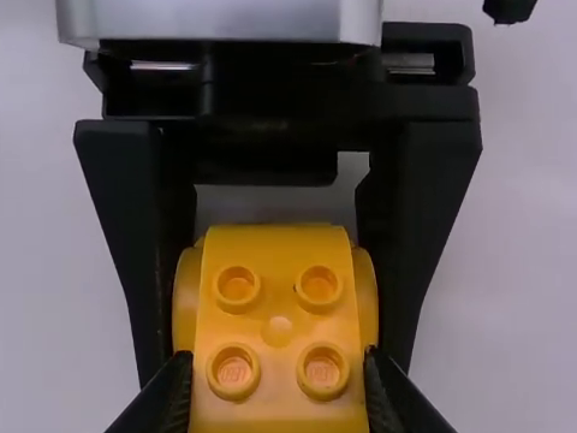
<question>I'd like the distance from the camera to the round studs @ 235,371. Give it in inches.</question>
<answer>about 3.5 in</answer>
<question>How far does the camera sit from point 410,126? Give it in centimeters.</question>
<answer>about 10.6 cm</answer>
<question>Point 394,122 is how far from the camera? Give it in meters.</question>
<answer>about 0.107 m</answer>
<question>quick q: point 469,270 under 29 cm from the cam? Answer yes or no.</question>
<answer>yes</answer>
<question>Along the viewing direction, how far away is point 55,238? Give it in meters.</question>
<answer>about 0.169 m</answer>
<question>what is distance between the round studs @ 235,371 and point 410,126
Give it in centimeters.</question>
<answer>about 6.4 cm</answer>
